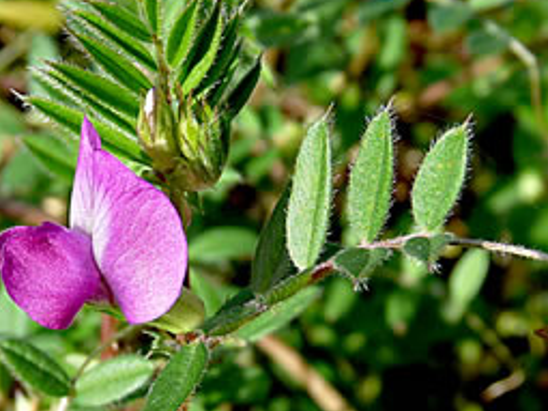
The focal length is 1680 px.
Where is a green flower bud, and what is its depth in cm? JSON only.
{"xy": [183, 140], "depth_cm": 14.7}
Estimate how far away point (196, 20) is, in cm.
15.3
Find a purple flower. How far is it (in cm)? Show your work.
Location: (97, 248)
Opposite edges: (7, 289), (175, 211)
Span in pixels = sqrt((175 - 7)^2 + (289 - 211)^2) = 185 px
Actual span: about 1.6 cm
Distance = focal length * actual span / span in pixels = 1680 * 1.6 / 185 = 14.5 cm
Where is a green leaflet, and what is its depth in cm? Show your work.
Location: (310, 196)
Opposite edges: (301, 270), (325, 115)
Span in pixels = sqrt((325 - 301)^2 + (270 - 115)^2) = 157 px
Actual span: about 1.4 cm
Distance = focal length * actual span / span in pixels = 1680 * 1.4 / 157 = 15.0 cm
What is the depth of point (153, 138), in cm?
14.7
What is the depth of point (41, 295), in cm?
14.3
